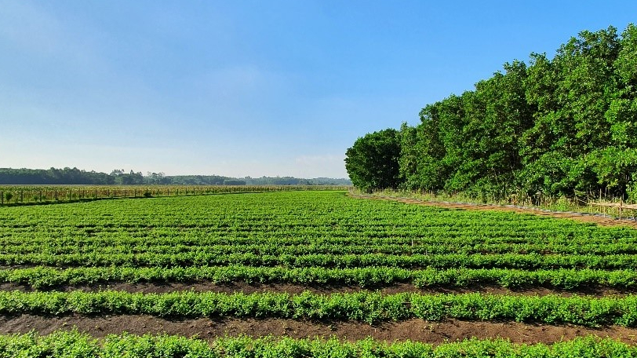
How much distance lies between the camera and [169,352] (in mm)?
7147

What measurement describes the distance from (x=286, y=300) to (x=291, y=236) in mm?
10660

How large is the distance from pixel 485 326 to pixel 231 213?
29.2 metres

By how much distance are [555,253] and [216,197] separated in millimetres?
64222

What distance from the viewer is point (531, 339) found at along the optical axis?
7.76 metres

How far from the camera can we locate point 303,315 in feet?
31.4

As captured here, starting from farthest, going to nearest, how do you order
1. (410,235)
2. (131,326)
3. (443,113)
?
(443,113) > (410,235) > (131,326)

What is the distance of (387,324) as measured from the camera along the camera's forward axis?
8.94m

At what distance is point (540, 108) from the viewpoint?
3681 cm

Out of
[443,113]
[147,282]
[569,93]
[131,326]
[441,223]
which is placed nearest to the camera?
[131,326]

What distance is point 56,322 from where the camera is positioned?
10.1m

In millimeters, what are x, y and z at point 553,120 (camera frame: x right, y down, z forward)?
(25283, -6092, 34047)

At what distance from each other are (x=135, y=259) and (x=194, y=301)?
23.3 ft

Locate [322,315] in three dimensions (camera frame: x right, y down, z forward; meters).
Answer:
(0.20, 3.91, 9.32)

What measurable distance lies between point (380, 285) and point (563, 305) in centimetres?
565

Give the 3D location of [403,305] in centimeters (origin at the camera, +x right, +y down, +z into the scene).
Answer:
(263, 379, 962)

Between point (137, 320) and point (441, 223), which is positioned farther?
point (441, 223)

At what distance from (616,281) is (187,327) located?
13.8 m

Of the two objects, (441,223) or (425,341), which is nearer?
(425,341)

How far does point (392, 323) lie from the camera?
8955mm

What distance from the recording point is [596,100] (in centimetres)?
2972

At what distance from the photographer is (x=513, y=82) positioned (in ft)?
137

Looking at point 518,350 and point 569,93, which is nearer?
point 518,350
